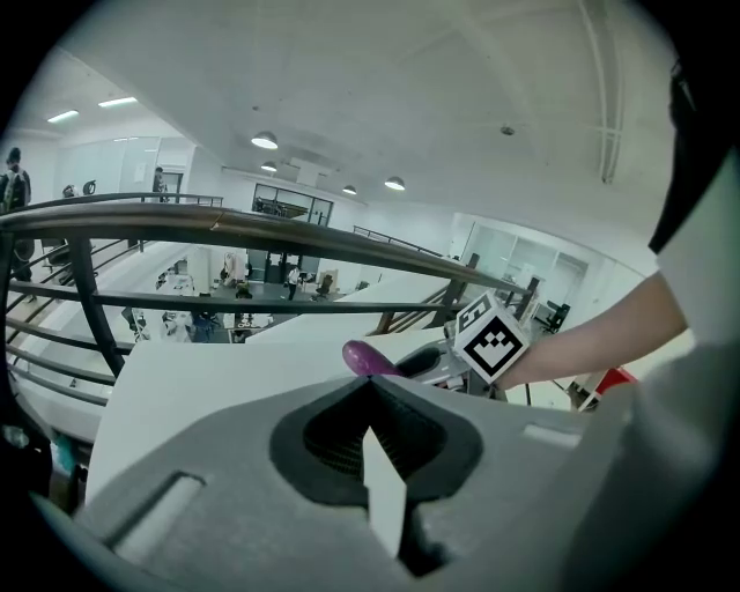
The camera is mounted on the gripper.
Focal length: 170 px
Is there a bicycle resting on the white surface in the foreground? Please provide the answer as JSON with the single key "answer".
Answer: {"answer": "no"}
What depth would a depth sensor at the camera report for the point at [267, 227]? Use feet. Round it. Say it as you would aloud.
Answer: one foot
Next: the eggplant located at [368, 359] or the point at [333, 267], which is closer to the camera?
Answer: the eggplant located at [368, 359]
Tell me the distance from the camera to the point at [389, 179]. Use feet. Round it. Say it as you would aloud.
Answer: thirteen feet
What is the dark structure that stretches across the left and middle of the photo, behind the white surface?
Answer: A metal railing
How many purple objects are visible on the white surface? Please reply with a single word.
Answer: One
